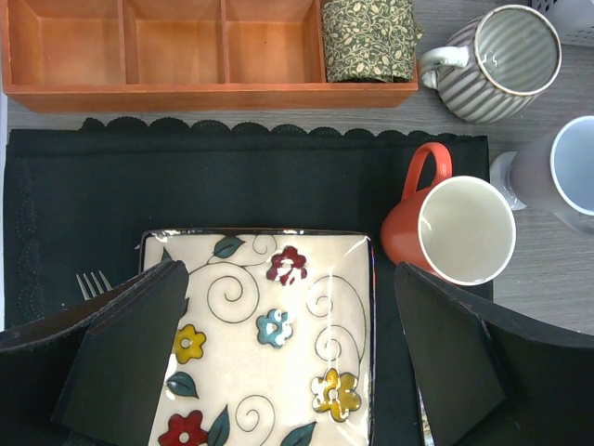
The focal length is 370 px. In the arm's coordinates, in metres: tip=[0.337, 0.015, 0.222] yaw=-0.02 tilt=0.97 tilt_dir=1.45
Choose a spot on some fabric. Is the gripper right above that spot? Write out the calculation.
Fabric: at (372, 36)
Spot straight below the gripper: (260, 261)
Error right in the picture ≈ 0.086 m
Error up in the picture ≈ 0.186 m
Picture right, in the arm's axes = (cos(yaw), sin(yaw)) = (cos(-0.02), sin(-0.02)) = (1.000, -0.020)
Picture up, in the arm's axes = (-sin(yaw), cos(yaw)) = (0.020, 1.000)
Move = error right × picture right + error up × picture up = 0.086 × (1.000, -0.020) + 0.186 × (0.020, 1.000) = (0.090, 0.184) m
Goal = tip + move = (0.337, 0.015) + (0.090, 0.184) = (0.427, 0.199) m
Length of the move = √(0.090² + 0.184²) = 0.205 m
Lined up (within 0.02 m)? 0.205 ≥ 0.02, so no
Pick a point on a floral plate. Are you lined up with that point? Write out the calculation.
Floral plate: at (271, 367)
Spot straight below the gripper: (260, 261)
Error right in the picture ≈ 0.011 m
Error up in the picture ≈ -0.097 m
Picture right, in the arm's axes = (cos(yaw), sin(yaw)) = (cos(-0.02), sin(-0.02)) = (1.000, -0.020)
Picture up, in the arm's axes = (-sin(yaw), cos(yaw)) = (0.020, 1.000)
Move = error right × picture right + error up × picture up = 0.011 × (1.000, -0.020) + (-0.097) × (0.020, 1.000) = (0.009, -0.097) m
Goal = tip + move = (0.337, 0.015) + (0.009, -0.097) = (0.346, -0.082) m
Length of the move = √(0.009² + (-0.097)²) = 0.097 m
Lined up (within 0.02 m)? 0.097 ≥ 0.02, so no
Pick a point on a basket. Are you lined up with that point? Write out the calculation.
Basket: at (570, 16)
Spot straight below the gripper: (260, 261)
Error right in the picture ≈ 0.294 m
Error up in the picture ≈ 0.237 m
Picture right, in the arm's axes = (cos(yaw), sin(yaw)) = (cos(-0.02), sin(-0.02)) = (1.000, -0.020)
Picture up, in the arm's axes = (-sin(yaw), cos(yaw)) = (0.020, 1.000)
Move = error right × picture right + error up × picture up = 0.294 × (1.000, -0.020) + 0.237 × (0.020, 1.000) = (0.299, 0.231) m
Goal = tip + move = (0.337, 0.015) + (0.299, 0.231) = (0.636, 0.246) m
Length of the move = √(0.299² + 0.231²) = 0.378 m
Lined up (within 0.02 m)? 0.378 ≥ 0.02, so no
